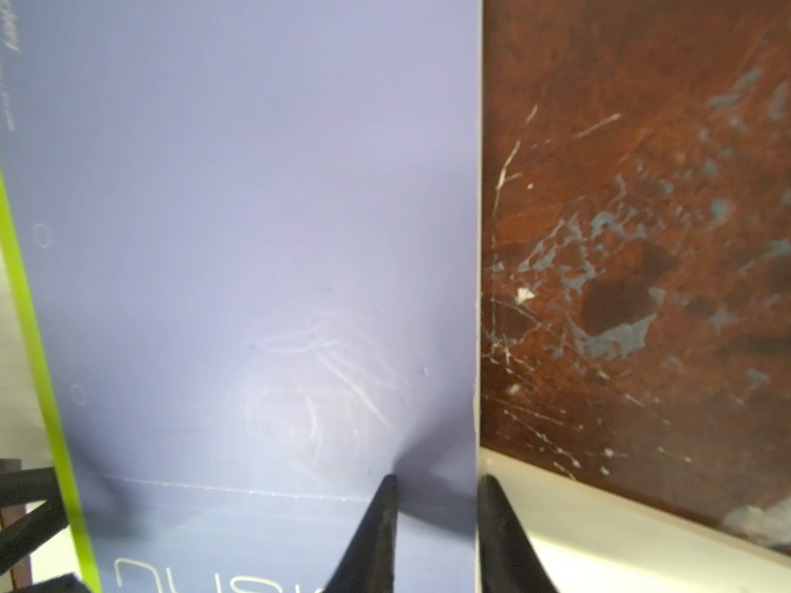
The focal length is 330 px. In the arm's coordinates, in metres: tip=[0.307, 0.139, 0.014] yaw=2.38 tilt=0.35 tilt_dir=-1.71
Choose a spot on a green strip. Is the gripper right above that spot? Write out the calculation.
Green strip: pixel (90, 559)
Where the gripper would land: (440, 486)
Gap right in the picture ≈ -0.130 m
Gap up in the picture ≈ -0.045 m
Picture right, in the arm's axes = (cos(yaw), sin(yaw)) = (cos(2.38), sin(2.38)) = (-0.724, 0.690)
Picture up, in the arm's axes = (-sin(yaw), cos(yaw)) = (-0.690, -0.724)
Move = gap right × picture right + gap up × picture up = -0.130 × (-0.724, 0.690) + (-0.045) × (-0.690, -0.724) = (0.125, -0.057) m
Goal = tip + move = (0.307, 0.139) + (0.125, -0.057) = (0.432, 0.082) m
Distance to move = √(0.125² + (-0.057)²) = 0.137 m
Lined up (within 0.02 m)? 0.137 ≥ 0.02, so no
